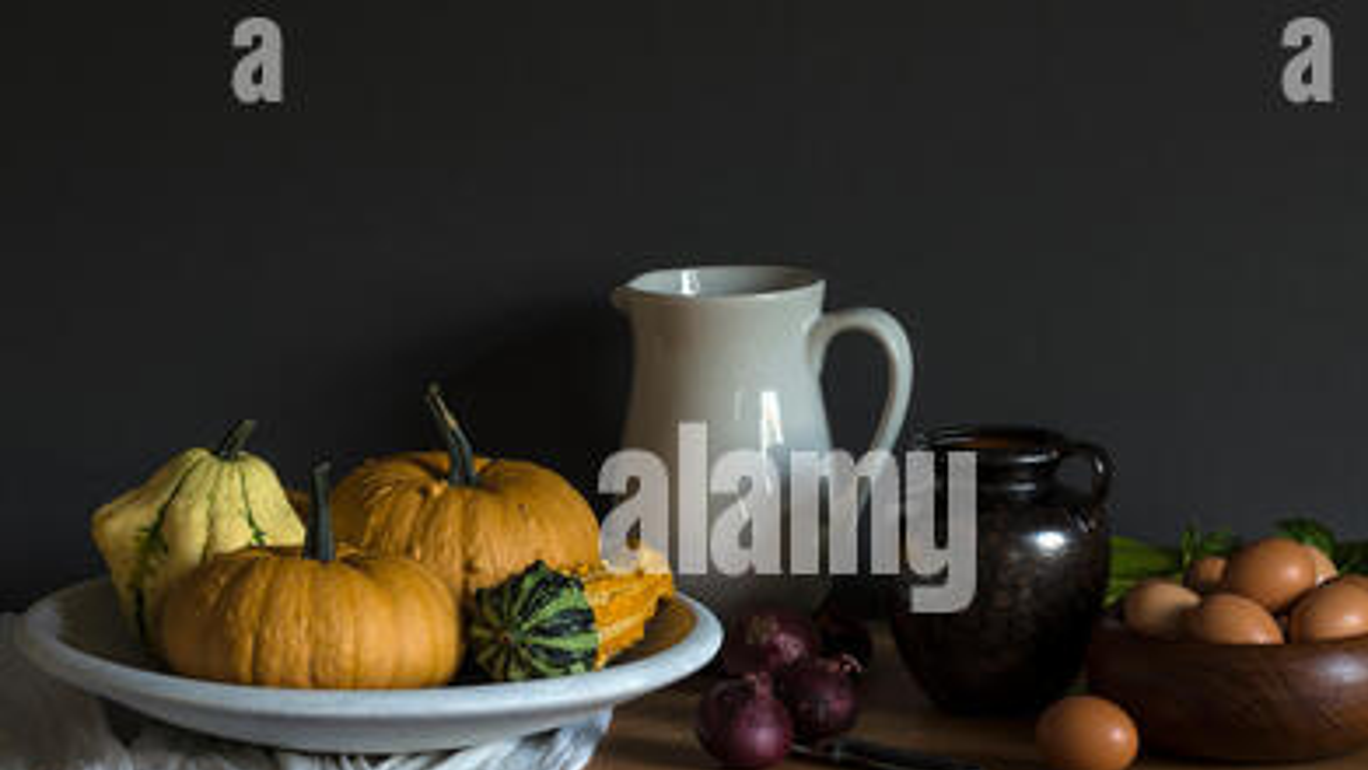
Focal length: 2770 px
Give the depth of the small pumpkin near 313,617 relative to the camera. I need it in m. Answer in a sentence. The distance from the camera to the small pumpkin near 313,617 is 1.50 m.
ok so the white ceramic pitcher near 743,390 and the white ceramic plate near 348,719, which one is further away from the camera in this shot
Answer in a sentence. Measured from the camera, the farther of the white ceramic pitcher near 743,390 and the white ceramic plate near 348,719 is the white ceramic pitcher.
Would you say the spot at pixel 208,617 lies more than 0.88 m from where the camera is? Reply YES or NO. YES
Compute the depth of the dark brown ceramic jug near 1012,575 in camera coordinates. I need it in m. Answer in a sentence. The estimated depth of the dark brown ceramic jug near 1012,575 from the camera is 1.64 m.
